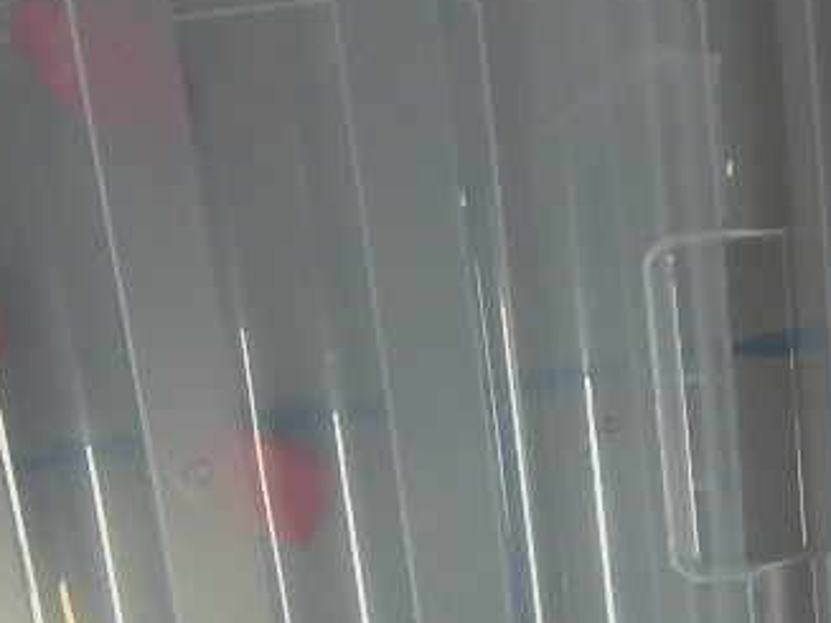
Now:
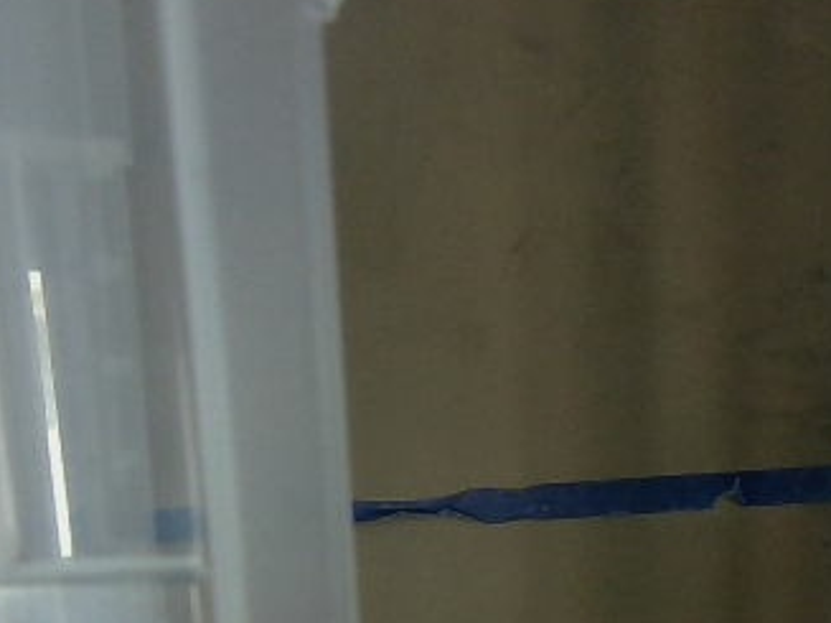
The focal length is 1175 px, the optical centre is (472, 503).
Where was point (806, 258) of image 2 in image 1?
out of view
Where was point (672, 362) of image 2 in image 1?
out of view
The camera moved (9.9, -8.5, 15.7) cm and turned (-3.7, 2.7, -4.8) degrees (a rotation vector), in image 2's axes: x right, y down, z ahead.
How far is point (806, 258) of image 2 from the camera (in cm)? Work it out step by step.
Same point in image 1: out of view, so can't triangulate
Estimated depth ≈ 30.1 cm
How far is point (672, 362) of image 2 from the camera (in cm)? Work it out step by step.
Same point in image 1: out of view, so can't triangulate
Estimated depth ≈ 30.6 cm
